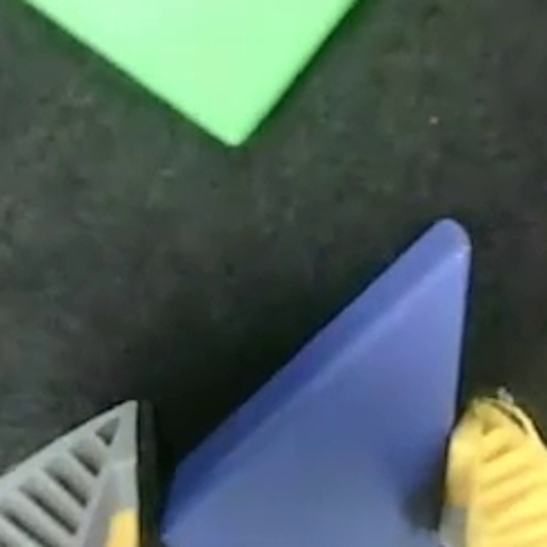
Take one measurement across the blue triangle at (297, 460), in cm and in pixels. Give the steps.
Physical size ~ 2.8 cm
Edges: (188, 454), (441, 468)
Size in pixels = sqrt((441 - 188)**2 + (468 - 454)**2) = 253 px
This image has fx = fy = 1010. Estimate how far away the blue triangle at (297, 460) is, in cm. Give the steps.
Distance = focal length * physical size / size in pixels = 1010 * 2.8 / 253 = 11.2 cm
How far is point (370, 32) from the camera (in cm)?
9.7
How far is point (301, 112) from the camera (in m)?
0.099
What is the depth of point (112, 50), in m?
0.087
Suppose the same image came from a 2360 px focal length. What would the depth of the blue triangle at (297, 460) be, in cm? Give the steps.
Distance = focal length * physical size / size in pixels = 2360 * 2.8 / 253 = 26.1 cm
